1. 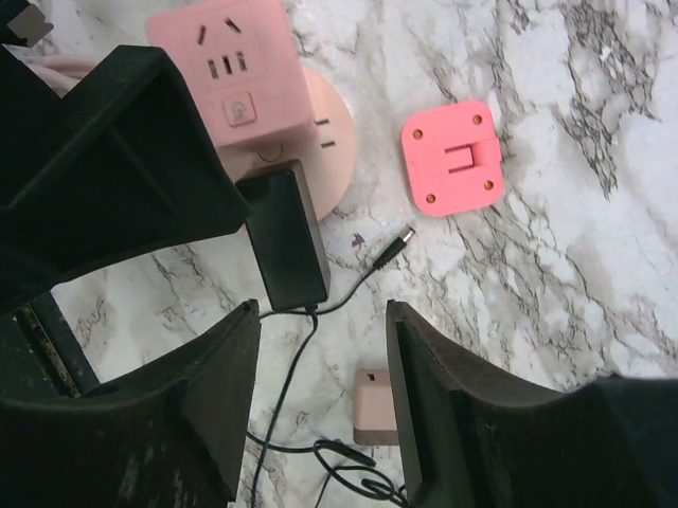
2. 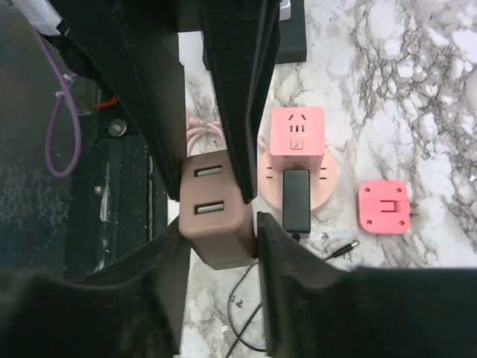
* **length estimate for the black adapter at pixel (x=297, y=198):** 7.2 cm
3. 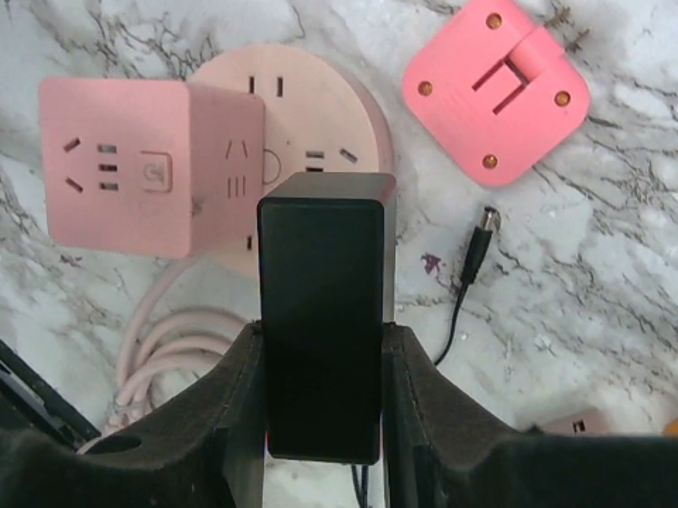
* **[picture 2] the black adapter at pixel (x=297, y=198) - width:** 2.9 cm
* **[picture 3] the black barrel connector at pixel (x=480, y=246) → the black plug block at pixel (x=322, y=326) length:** 12.9 cm
